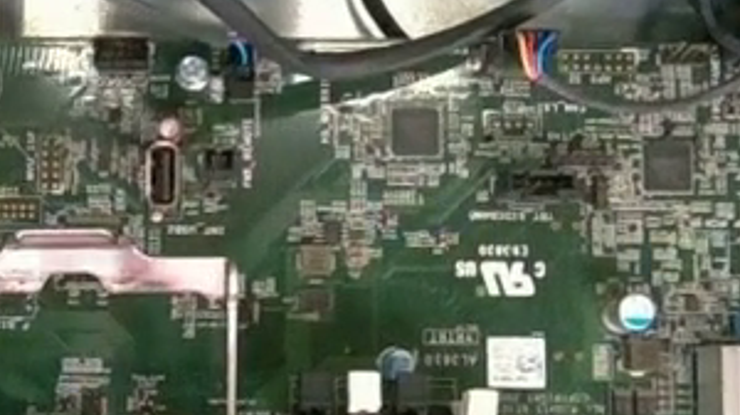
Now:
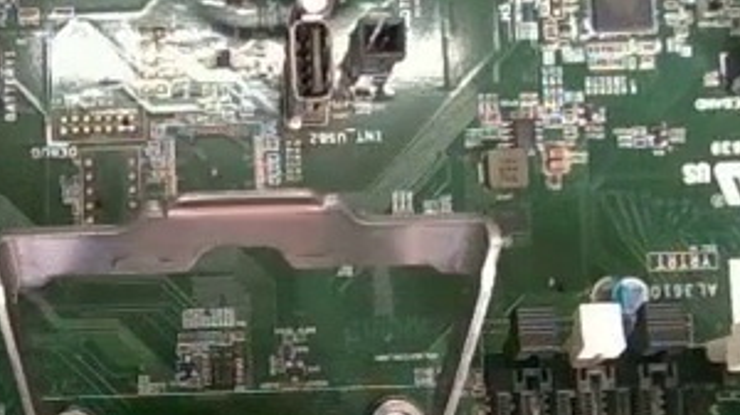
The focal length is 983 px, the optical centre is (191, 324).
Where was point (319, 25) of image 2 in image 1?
[169, 150]
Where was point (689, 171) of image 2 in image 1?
[460, 267]
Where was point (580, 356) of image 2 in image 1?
[350, 410]
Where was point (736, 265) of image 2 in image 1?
[492, 342]
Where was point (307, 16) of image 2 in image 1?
[162, 141]
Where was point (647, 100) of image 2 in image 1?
[431, 210]
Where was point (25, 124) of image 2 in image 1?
out of view
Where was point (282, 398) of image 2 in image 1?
out of view
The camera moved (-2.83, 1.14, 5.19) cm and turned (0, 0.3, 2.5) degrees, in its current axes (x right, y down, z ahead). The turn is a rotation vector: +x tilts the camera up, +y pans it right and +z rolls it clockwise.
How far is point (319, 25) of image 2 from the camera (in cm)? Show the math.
In image 1: (169, 150)
Lens distortion: small
Corrected for the turn = (169, 150) rotated by (0, -0.3, -2.5) degrees = (156, 151)
Shift in x = 156 − 319 = -163 px
Pixels from centre = 156 − 191 = -35 px
Depth = (focal length × move right − pixels from centre × move ahead) / shift = (983 × (-2.83) − (-35) × 5.19) / (-163) = (-2781.89 − (-181.65)) / (-163) = -2600.24 / (-163) = 16.0 cm
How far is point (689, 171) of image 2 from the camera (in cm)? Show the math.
In image 1: (460, 267)
Lens distortion: small
Corrected for the turn = (460, 267) rotated by (0, -0.3, -2.5) degrees = (452, 256)
Shift in x = 452 − 689 = -237 px
Pixels from centre = 452 − 191 = 261 px
Depth = (focal length × move right − pixels from centre × move ahead) / shift = (983 × (-2.83) − 261 × 5.19) / (-237) = (-2781.89 − 1354.59) / (-237) = -4136.48 / (-237) = 17.5 cm
